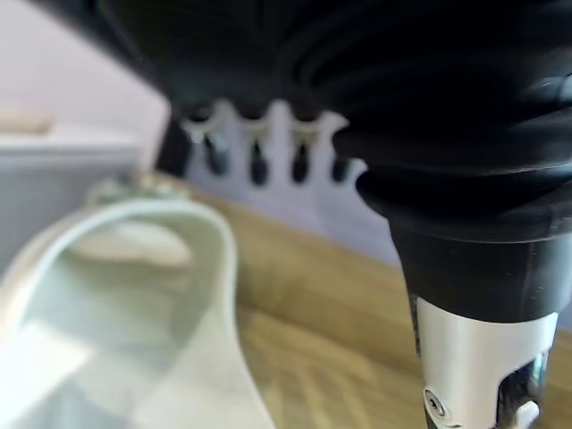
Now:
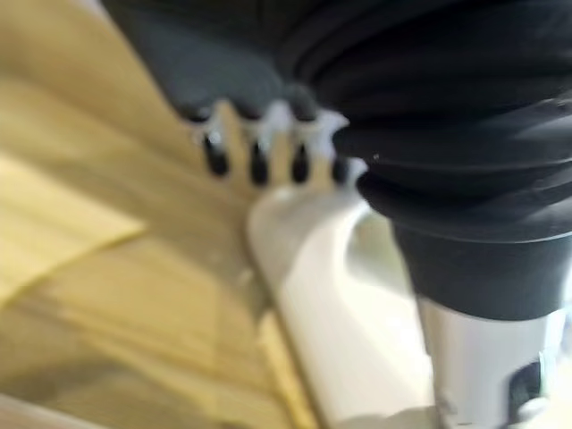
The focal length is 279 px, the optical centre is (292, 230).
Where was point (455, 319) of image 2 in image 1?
on the gripper
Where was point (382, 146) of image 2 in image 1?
on the gripper
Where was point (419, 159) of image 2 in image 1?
on the gripper
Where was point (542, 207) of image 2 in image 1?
moved
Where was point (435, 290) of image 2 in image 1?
on the gripper
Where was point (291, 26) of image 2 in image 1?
on the gripper
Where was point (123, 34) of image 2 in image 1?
moved
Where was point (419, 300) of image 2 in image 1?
on the gripper
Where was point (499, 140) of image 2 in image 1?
on the gripper
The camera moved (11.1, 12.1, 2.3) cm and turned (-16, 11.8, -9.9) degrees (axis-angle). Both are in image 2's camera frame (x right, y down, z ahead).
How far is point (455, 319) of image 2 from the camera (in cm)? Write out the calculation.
Match in image 1: it moves with the camera, so can't triangulate
Depth by eye ≈ 9.5 cm
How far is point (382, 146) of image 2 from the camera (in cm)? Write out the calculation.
Match in image 1: it moves with the camera, so can't triangulate
Depth by eye ≈ 6.7 cm
